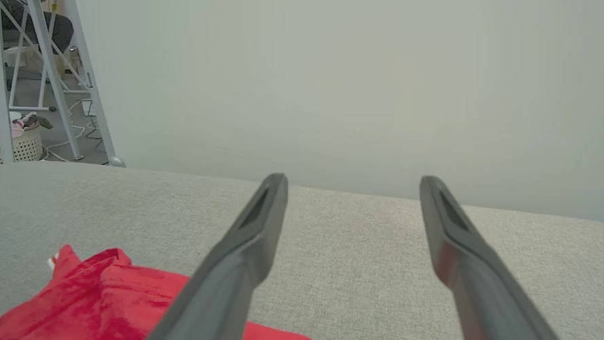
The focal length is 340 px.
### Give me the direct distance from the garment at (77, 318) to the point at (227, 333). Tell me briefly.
A string stretched from the garment at (77, 318) to the point at (227, 333) would measure 24.5 centimeters.

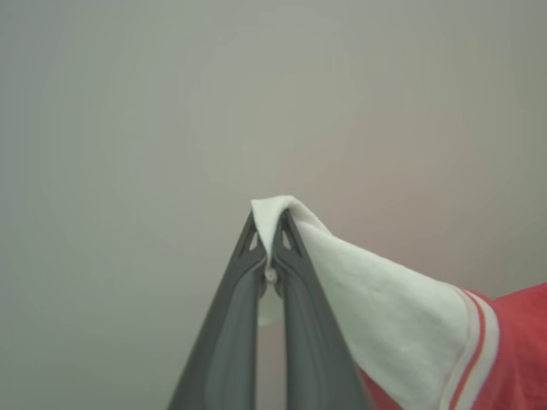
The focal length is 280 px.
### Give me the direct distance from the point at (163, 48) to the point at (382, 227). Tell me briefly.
A string stretched from the point at (163, 48) to the point at (382, 227) would measure 29.6 centimeters.

